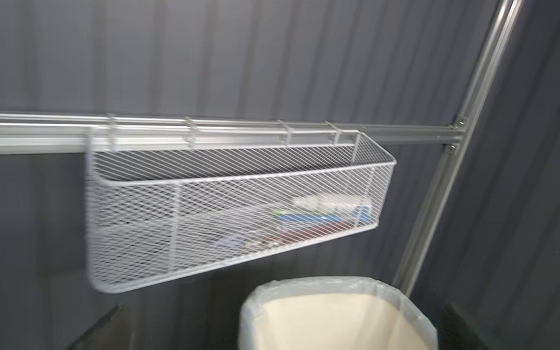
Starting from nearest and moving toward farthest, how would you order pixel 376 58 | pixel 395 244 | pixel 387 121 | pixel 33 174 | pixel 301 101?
pixel 33 174, pixel 301 101, pixel 376 58, pixel 387 121, pixel 395 244

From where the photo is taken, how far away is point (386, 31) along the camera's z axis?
494 mm

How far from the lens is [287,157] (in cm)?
46.9

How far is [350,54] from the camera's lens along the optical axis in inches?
18.69

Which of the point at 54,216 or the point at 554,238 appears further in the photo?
the point at 554,238

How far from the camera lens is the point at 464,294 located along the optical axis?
2.610 ft

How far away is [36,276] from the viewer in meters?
0.38

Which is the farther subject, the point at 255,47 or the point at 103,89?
the point at 255,47

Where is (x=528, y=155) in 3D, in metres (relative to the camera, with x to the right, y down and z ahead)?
(0.530, -0.041, 0.646)

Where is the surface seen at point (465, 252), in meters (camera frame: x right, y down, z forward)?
(0.464, 0.176, 0.781)

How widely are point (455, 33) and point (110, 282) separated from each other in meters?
0.69

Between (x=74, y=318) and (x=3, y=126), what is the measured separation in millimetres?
263

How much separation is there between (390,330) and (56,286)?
441mm

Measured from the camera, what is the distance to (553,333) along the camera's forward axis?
0.65 metres

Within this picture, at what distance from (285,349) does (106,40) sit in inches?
16.90

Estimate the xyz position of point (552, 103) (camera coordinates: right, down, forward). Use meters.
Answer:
(0.549, -0.136, 0.601)

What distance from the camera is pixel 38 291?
389 mm

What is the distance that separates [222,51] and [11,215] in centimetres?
28.5

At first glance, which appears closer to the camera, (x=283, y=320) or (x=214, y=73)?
(x=214, y=73)

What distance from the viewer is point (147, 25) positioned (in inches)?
12.46

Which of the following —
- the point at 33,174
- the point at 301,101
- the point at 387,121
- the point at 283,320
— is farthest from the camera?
the point at 387,121

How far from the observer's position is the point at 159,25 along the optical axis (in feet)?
1.06

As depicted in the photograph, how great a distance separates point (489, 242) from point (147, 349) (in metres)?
0.74
